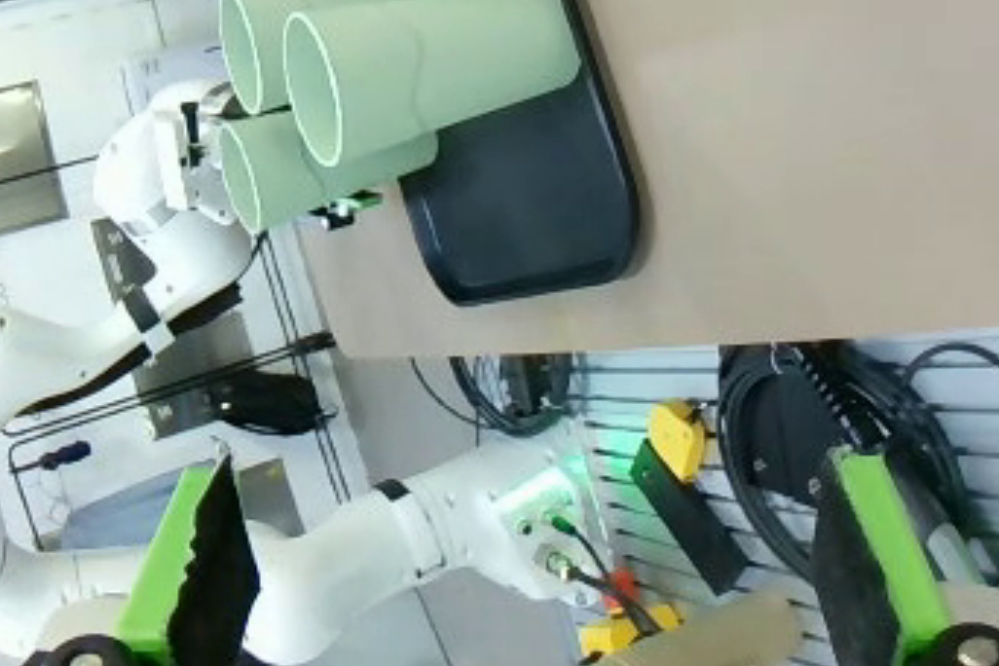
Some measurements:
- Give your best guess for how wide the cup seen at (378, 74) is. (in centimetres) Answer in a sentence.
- I'd say 7.1cm.
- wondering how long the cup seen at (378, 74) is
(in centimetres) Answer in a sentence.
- I'd guess 16.5cm.
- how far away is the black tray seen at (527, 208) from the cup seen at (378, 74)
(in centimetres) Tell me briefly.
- Somewhere around 21.4cm.
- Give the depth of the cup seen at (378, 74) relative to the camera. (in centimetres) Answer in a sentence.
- Its depth is about 54.6cm.
